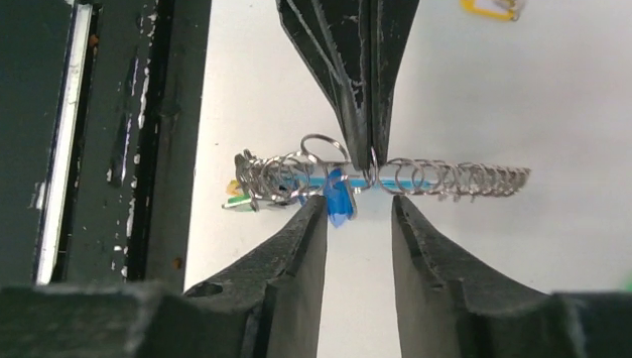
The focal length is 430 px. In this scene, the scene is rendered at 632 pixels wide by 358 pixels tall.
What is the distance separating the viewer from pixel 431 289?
7.4cm

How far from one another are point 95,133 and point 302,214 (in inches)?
10.54

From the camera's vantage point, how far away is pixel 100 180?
13.16 inches

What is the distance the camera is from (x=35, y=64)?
1.117 feet

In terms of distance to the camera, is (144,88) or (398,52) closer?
(398,52)

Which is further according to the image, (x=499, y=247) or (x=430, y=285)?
(x=499, y=247)

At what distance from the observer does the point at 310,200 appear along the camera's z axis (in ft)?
0.461

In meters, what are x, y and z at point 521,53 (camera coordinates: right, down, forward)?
(0.173, -0.105, 0.343)

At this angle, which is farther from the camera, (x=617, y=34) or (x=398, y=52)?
(x=617, y=34)

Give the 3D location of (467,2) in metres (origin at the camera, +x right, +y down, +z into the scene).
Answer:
(0.128, -0.149, 0.347)

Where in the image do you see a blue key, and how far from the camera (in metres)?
[339,205], 0.193 metres

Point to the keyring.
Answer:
(457,181)

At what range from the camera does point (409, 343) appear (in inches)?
3.95

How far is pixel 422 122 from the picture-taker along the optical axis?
0.338m

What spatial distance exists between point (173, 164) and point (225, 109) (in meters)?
0.058

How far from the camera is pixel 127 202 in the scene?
33.2cm

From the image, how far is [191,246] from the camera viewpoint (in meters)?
0.330

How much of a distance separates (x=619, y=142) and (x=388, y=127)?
0.278 m

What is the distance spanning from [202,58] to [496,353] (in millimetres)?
342
